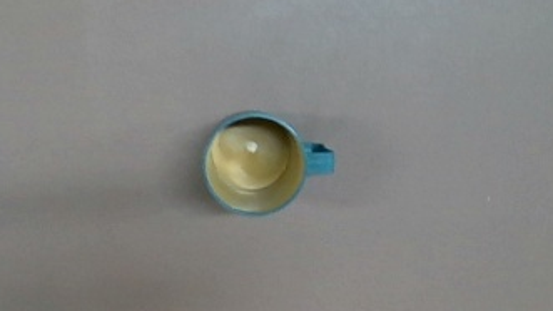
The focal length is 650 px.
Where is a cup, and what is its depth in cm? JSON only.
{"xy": [259, 163], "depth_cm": 60.2}
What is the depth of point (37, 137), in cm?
60.8
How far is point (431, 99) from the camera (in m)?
0.59
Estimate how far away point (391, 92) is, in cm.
58.5
